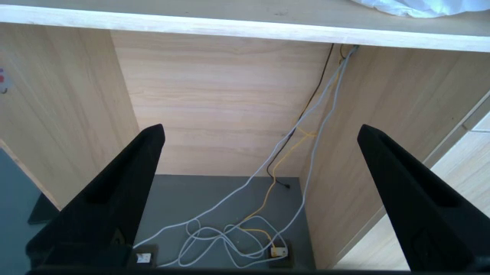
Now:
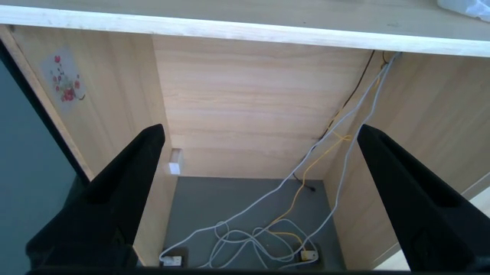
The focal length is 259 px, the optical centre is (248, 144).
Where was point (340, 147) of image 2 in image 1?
[311, 143]
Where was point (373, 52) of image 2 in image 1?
[331, 47]
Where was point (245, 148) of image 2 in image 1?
[216, 145]
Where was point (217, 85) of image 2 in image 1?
[181, 82]
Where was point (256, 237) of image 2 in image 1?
[227, 234]
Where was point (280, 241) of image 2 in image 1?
[251, 238]
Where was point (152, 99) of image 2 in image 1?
[113, 95]
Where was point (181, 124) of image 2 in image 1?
[150, 120]
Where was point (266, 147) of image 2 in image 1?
[237, 144]
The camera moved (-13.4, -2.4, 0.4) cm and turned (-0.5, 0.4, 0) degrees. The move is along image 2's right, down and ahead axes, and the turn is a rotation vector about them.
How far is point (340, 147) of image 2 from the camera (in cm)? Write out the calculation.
In image 1: (311, 143)
Lens distortion: small
Corrected for the turn = (311, 143) rotated by (0.5, -0.4, 0) degrees = (309, 141)
Shift in x = 309 − 340 = -31 px
Pixels from centre = 309 − 248 = 61 px
Depth = (focal length × move right − pixels from centre × move ahead) / shift = (259 × (-13.4) − 61 × 0.4) / (-31) = (-3470.6 − 24.4) / (-31) = -3495 / (-31) = 112.7 cm
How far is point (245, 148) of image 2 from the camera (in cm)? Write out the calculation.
In image 1: (216, 145)
Lens distortion: small
Corrected for the turn = (216, 145) rotated by (0.5, -0.4, 0) degrees = (214, 143)
Shift in x = 214 − 245 = -31 px
Pixels from centre = 214 − 248 = -34 px
Depth = (focal length × move right − pixels from centre × move ahead) / shift = (259 × (-13.4) − (-34) × 0.4) / (-31) = (-3470.6 − (-13.6)) / (-31) = -3457 / (-31) = 111.5 cm
